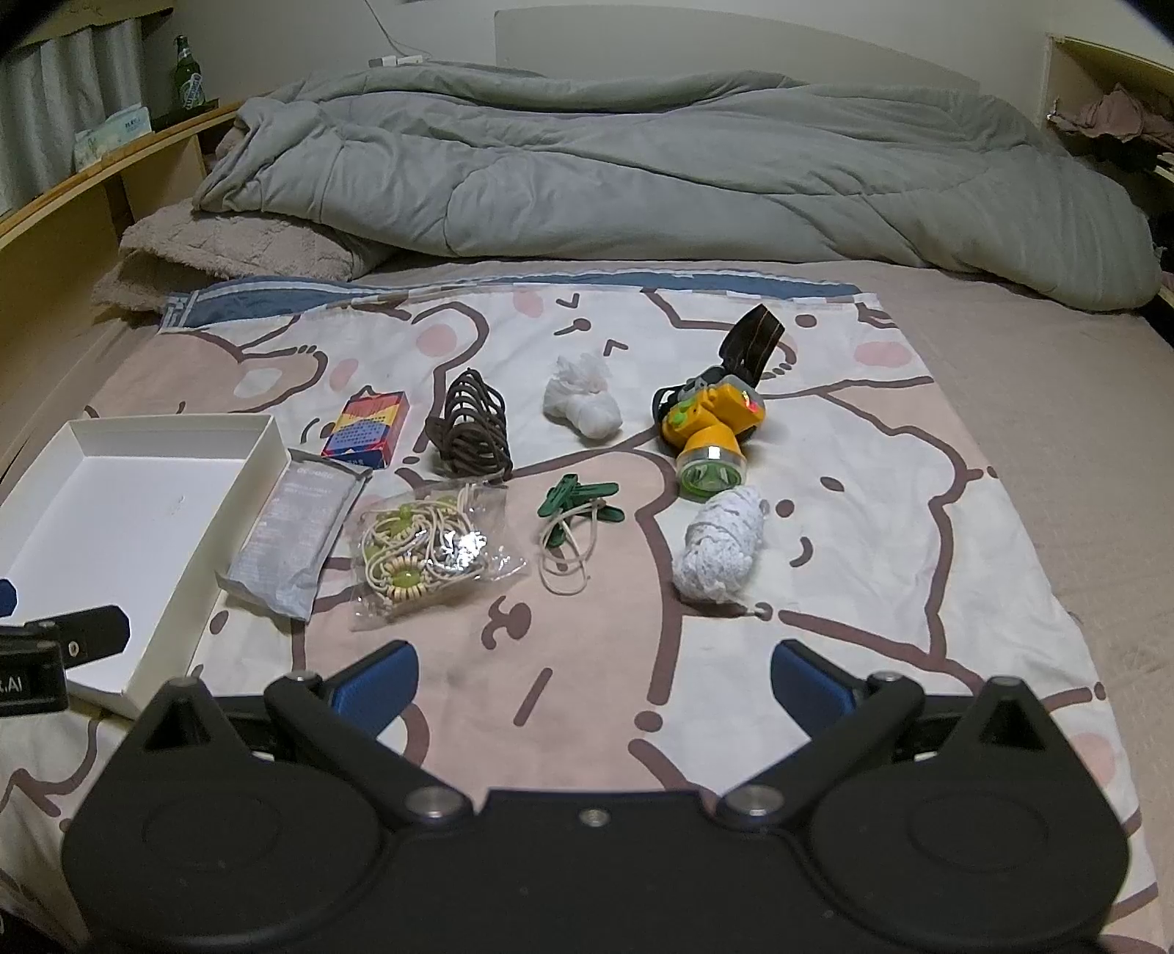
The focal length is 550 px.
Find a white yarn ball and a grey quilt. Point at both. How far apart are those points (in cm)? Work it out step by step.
White yarn ball: pixel (723, 538), depth ≈ 30.6 cm
Grey quilt: pixel (434, 157), depth ≈ 66.2 cm
Gap across the image ≈ 62.2 cm
Depth gap = 66.2 - 30.6 = 35.6 cm
Distance = √(gap across the image² + depth gap²) = √(62.2² + 35.6²) = 71.7 cm
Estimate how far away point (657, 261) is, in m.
0.695
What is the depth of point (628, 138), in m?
0.683
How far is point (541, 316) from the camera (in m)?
0.527
